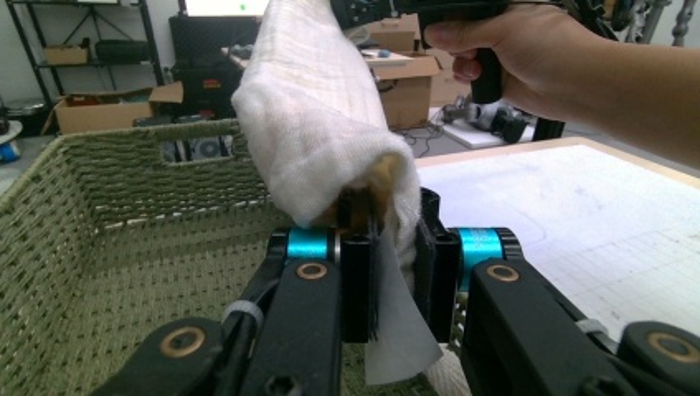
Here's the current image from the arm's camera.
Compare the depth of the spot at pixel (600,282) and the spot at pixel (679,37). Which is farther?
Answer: the spot at pixel (679,37)
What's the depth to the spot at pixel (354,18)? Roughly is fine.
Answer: 265 mm
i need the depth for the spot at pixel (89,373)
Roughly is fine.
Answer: 261 mm
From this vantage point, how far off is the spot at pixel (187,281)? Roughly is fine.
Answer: 346 mm
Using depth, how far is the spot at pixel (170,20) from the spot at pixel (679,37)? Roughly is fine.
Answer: 4056 mm
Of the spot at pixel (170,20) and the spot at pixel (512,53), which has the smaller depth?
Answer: the spot at pixel (512,53)
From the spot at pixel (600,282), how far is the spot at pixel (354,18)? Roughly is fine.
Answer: 350 mm
